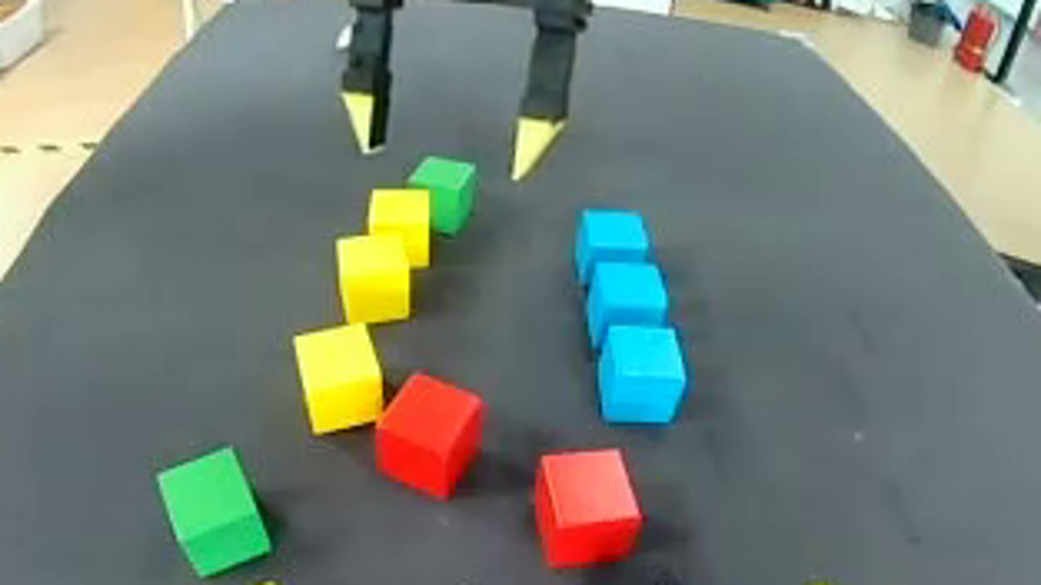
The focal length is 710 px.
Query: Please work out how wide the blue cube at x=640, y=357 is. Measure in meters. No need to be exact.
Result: Looks like 0.03 m.
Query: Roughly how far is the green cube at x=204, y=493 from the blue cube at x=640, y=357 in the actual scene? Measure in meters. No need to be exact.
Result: Straight line: 0.18 m.
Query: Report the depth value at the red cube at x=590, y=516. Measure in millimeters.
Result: The red cube at x=590, y=516 sits about 232 mm away.
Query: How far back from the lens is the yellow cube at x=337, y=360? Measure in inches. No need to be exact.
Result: 10 in or so.
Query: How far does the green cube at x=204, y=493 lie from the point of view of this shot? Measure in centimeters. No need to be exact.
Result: I'd say 21 cm.
